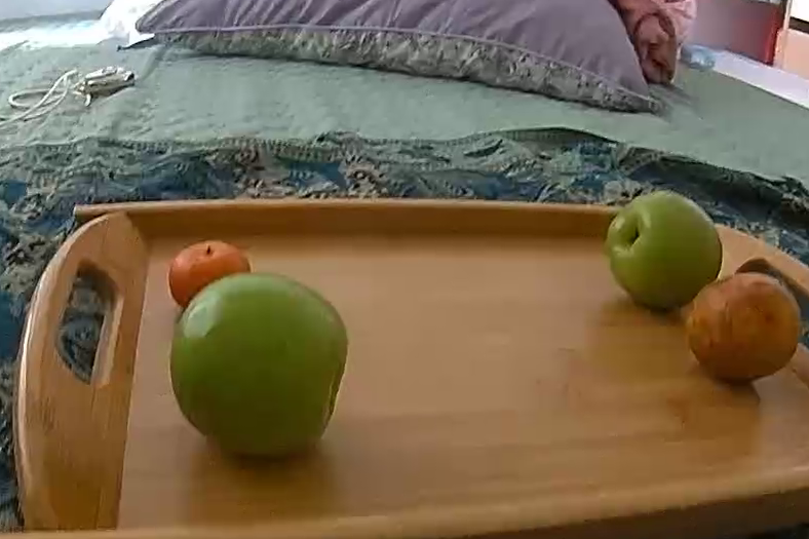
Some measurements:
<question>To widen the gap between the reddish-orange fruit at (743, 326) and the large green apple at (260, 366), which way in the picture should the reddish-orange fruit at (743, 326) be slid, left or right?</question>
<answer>right</answer>
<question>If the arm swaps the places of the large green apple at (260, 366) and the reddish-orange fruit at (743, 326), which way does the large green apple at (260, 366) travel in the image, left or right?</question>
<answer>right</answer>
